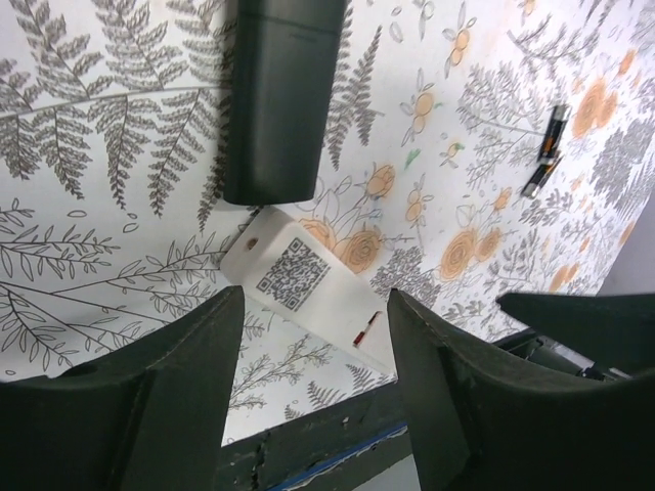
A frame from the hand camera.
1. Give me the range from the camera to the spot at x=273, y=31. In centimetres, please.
Somewhere near 12.4 centimetres.
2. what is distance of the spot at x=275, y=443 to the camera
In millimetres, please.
The camera is 254 millimetres from the spot at x=275, y=443.
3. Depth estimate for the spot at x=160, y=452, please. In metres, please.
Close to 0.077 metres.
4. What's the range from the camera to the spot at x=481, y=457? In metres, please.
About 0.069 metres from the camera.
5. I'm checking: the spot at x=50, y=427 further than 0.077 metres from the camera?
No
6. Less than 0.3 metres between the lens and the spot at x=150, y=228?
Yes
